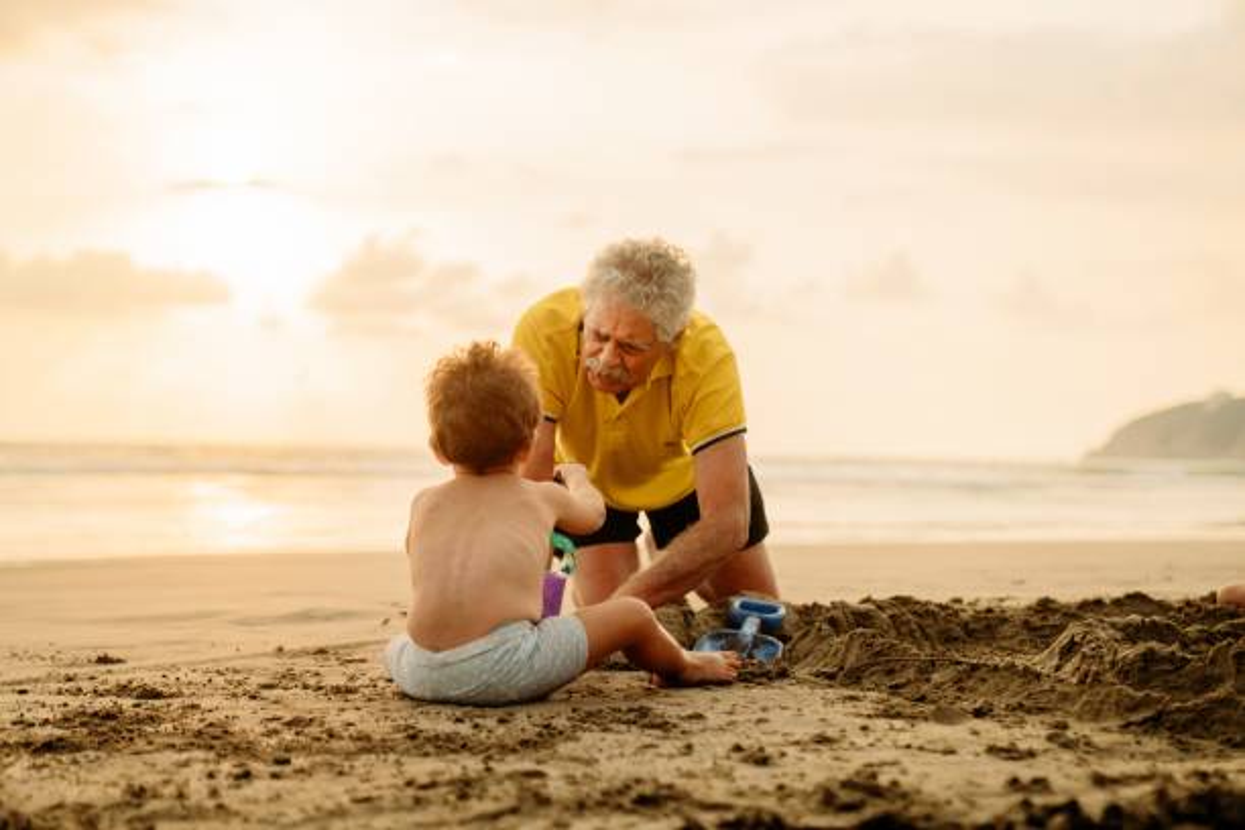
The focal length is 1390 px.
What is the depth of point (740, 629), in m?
5.090
